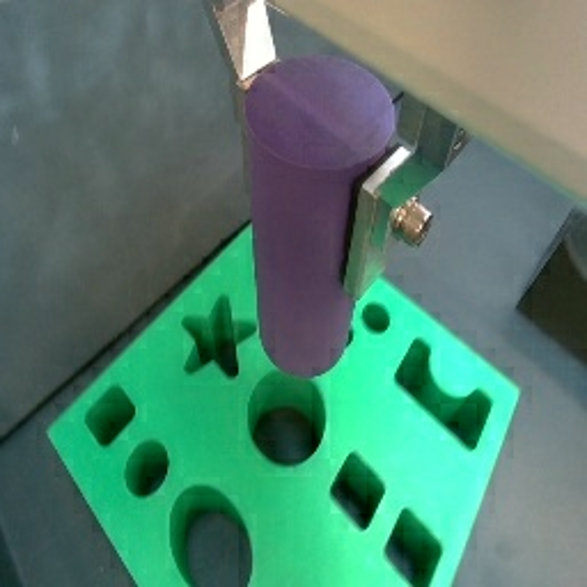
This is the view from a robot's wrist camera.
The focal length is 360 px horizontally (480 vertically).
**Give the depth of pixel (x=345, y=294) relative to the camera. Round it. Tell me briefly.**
Measured from the camera, pixel (x=345, y=294) is 0.15 metres away.

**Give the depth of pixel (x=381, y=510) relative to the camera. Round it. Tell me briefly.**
Measured from the camera, pixel (x=381, y=510) is 0.21 metres away.

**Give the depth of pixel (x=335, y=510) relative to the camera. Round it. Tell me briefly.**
Measured from the camera, pixel (x=335, y=510) is 0.21 metres away.

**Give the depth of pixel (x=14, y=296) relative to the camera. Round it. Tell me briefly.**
Measured from the camera, pixel (x=14, y=296) is 0.27 metres away.

